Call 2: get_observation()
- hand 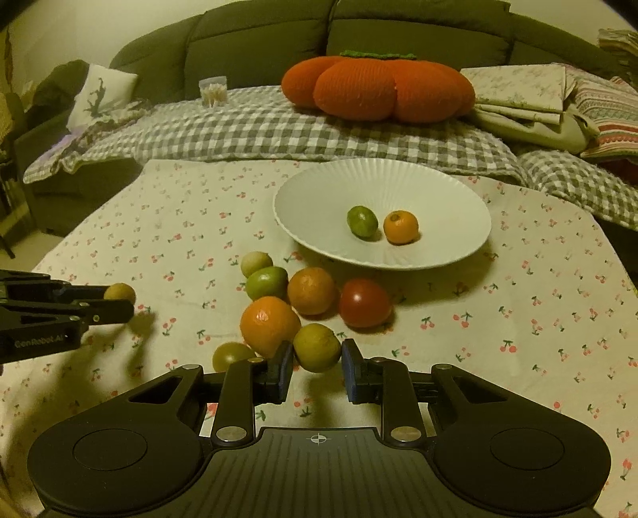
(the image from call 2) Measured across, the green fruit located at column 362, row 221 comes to 1.3 inches.
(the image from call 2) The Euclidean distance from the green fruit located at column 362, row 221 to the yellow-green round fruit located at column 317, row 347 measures 6.6 inches.
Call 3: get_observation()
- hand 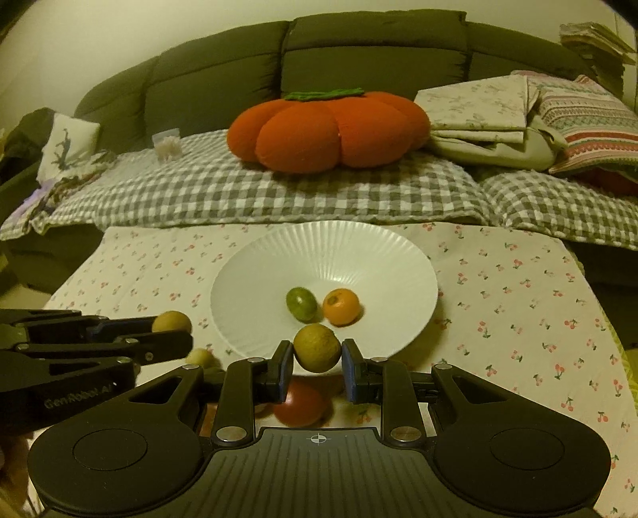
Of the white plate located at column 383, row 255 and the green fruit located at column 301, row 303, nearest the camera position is the green fruit.
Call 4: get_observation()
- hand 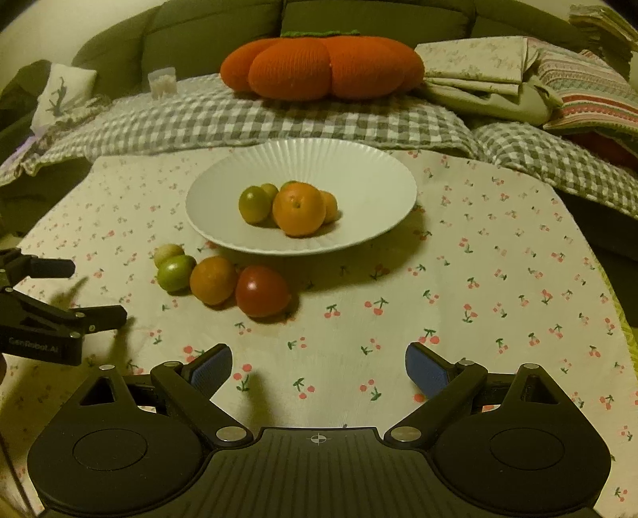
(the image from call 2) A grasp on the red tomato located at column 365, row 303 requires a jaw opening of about 1.5 inches.
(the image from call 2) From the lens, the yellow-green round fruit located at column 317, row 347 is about 5.1 inches away.
